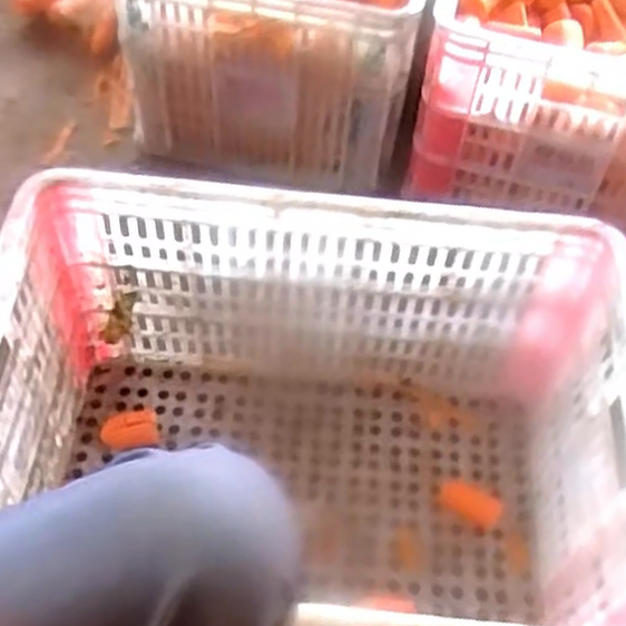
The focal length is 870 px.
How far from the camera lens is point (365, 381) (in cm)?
95.9

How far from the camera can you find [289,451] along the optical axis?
2.878 ft

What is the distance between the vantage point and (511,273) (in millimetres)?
795

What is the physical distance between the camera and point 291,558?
1.277 feet

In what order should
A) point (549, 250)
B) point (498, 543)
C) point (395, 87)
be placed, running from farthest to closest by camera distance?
point (395, 87), point (498, 543), point (549, 250)

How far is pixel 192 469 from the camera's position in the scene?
402mm

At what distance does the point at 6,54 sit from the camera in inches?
50.53

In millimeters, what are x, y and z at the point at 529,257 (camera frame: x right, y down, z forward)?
(196, -50, 781)

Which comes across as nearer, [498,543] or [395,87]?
[498,543]

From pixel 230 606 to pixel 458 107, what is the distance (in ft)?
2.311

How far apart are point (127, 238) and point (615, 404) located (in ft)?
1.467

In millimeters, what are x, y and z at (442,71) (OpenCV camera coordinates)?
(141, -261, 924)

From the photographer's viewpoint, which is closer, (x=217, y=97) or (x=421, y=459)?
(x=421, y=459)

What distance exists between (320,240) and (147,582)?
457mm

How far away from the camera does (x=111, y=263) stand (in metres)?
0.818

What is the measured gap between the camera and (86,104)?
47.53 inches

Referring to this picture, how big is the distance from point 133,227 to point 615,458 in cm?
45.1

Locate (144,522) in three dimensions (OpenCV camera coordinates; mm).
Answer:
(-74, 92, 386)

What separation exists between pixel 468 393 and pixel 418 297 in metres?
0.160

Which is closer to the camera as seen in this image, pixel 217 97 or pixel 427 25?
pixel 427 25

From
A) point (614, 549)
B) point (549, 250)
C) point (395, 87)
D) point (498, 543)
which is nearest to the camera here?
point (614, 549)

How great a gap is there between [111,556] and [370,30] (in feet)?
2.175

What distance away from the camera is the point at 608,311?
71.3 cm
